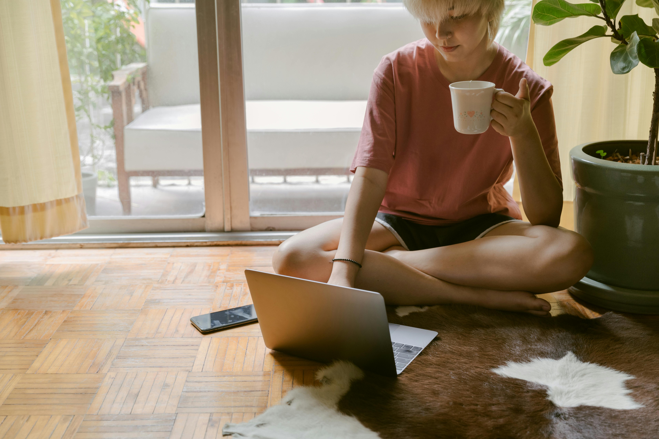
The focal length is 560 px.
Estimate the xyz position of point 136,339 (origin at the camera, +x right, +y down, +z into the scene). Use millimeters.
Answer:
(-465, 288, 1354)

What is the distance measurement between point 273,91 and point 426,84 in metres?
0.70

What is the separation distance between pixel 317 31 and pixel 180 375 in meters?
1.21

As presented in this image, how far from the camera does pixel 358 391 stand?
1082mm

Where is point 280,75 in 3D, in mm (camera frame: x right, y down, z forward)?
(-167, -492, 1922)

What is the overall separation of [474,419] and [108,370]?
77 centimetres

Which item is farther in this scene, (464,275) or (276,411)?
(464,275)

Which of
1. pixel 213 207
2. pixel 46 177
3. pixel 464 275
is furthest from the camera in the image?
pixel 213 207

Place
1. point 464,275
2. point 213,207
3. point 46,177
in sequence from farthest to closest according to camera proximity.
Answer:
point 213,207, point 46,177, point 464,275

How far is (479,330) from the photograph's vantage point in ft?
4.28

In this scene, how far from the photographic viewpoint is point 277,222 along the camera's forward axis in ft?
6.84

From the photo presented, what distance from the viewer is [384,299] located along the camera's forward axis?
120 cm

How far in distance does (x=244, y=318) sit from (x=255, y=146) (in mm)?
765

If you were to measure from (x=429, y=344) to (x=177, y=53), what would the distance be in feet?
4.14

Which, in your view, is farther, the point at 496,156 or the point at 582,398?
the point at 496,156

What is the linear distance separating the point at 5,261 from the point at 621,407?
5.92 feet

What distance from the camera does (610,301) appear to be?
1.46 m

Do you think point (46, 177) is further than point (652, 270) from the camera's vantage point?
Yes

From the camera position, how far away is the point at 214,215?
2051 millimetres

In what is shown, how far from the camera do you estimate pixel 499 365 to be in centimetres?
117

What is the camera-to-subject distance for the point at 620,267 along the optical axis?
1435mm

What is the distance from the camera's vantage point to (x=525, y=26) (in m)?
1.85

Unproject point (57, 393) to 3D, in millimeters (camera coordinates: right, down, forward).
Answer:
(-552, 353, 1142)
